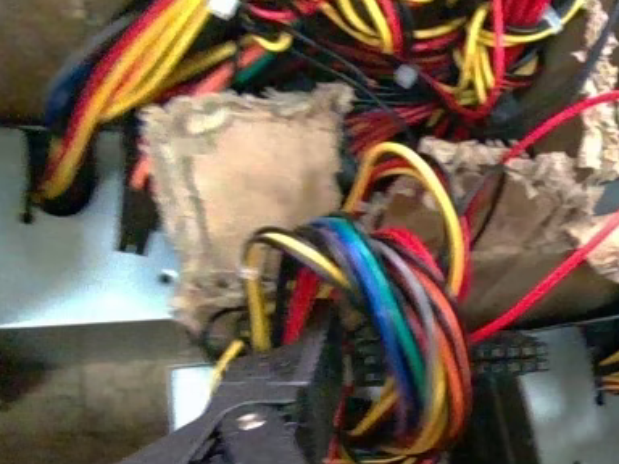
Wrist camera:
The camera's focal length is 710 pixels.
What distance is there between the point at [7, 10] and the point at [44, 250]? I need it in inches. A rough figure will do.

The segment joining the point at [7, 10] and the point at [44, 250] has a length of 3 inches.

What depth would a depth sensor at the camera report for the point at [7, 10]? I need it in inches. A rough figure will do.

The camera sees the point at [7, 10] at a depth of 8 inches.

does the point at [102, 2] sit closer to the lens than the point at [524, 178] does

nope

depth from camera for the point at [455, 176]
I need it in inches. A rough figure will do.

The range from the camera to the point at [455, 176] is 6 inches.

